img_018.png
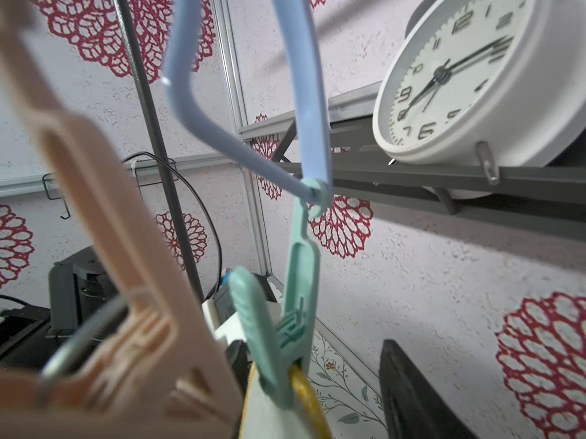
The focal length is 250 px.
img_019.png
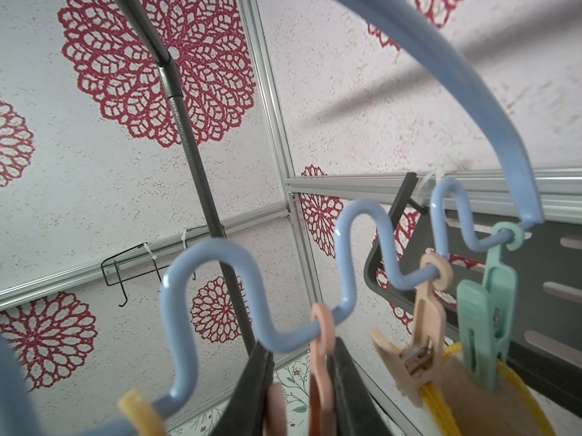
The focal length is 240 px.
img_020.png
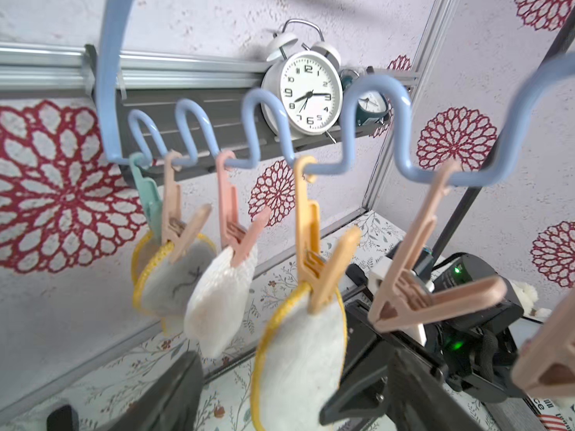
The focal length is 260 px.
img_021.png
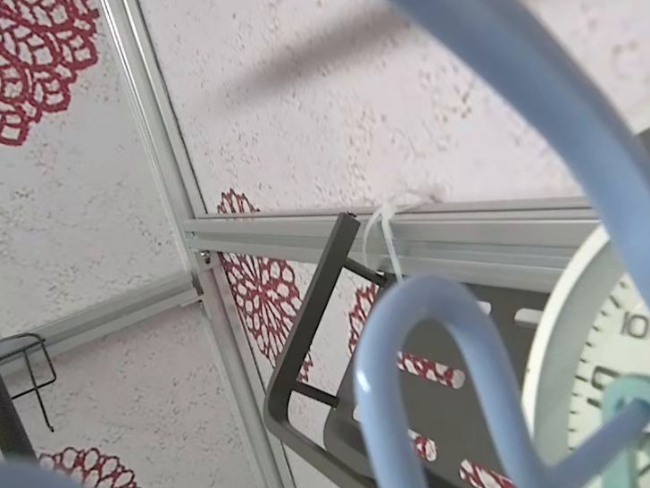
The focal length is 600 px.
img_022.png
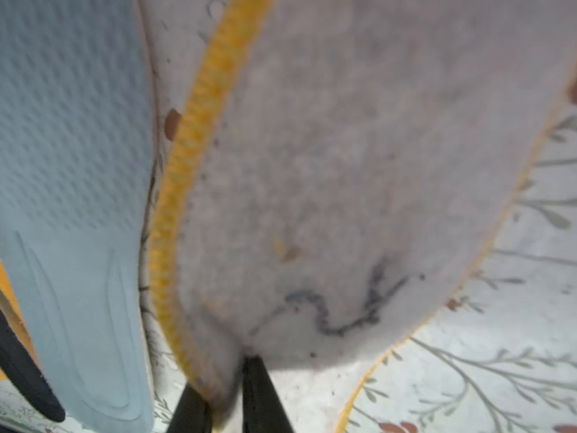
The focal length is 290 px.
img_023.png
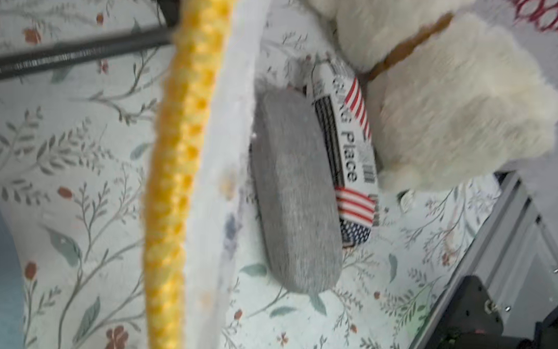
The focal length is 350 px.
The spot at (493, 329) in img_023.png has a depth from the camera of 17.4 inches.
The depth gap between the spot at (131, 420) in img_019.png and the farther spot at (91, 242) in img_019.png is 18.2 inches.
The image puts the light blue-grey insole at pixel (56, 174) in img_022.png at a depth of 3.6 inches.
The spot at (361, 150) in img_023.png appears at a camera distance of 13.4 inches.
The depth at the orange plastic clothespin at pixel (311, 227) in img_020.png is 5.8 inches.
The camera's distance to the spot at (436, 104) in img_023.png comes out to 14.5 inches.
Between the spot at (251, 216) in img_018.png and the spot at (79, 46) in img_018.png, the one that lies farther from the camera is the spot at (251, 216) in img_018.png.
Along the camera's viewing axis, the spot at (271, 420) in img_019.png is 2.8 inches out.
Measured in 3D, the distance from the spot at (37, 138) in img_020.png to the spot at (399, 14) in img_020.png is 27.8 inches.
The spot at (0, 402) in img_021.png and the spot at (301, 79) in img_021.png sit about 10.7 inches from each other.
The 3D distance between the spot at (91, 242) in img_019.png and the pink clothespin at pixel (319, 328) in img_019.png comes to 24.4 inches.
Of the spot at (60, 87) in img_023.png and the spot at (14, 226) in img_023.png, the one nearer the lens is the spot at (14, 226) in img_023.png.
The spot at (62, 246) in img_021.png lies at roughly 27.2 inches from the camera.
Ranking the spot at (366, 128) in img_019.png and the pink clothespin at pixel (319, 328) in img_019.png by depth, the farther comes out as the spot at (366, 128) in img_019.png.
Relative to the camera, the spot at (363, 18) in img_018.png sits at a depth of 11.5 inches.
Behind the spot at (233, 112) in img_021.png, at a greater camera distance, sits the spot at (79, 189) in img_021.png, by 5.6 inches.
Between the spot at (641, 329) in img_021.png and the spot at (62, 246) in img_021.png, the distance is 26.3 inches.
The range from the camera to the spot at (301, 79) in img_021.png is 16.9 inches.
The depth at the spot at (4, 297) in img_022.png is 5.8 inches.
